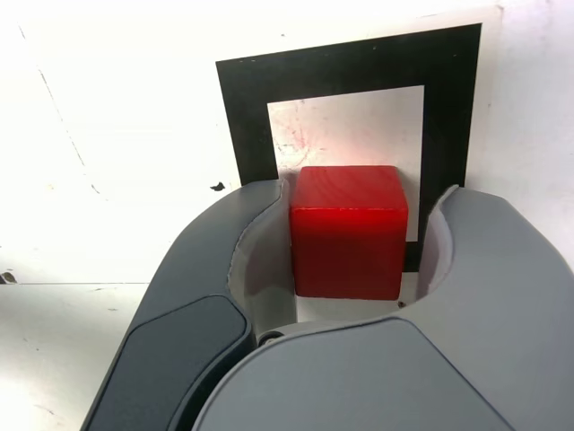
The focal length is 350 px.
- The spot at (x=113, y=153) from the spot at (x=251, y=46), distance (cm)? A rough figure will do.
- Roughly 8 centimeters in a straight line.
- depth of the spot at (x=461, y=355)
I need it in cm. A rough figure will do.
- It's roughly 6 centimeters from the lens.
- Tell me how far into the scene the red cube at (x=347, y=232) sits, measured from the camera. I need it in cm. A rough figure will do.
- Its depth is about 12 centimeters.
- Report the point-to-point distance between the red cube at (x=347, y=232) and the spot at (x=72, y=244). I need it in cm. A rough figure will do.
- Best guess: 16 centimeters.
